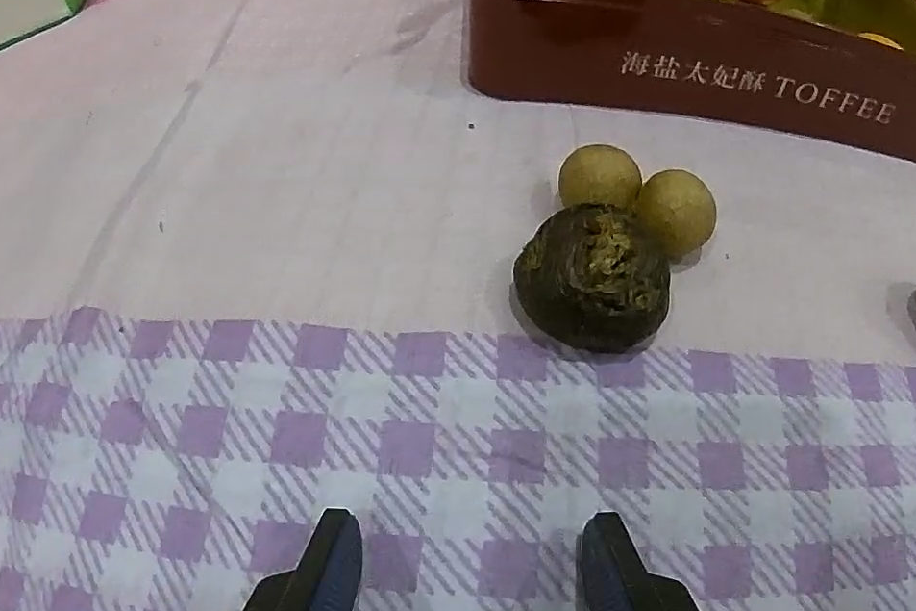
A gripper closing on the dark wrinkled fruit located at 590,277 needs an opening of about 0.04 metres.
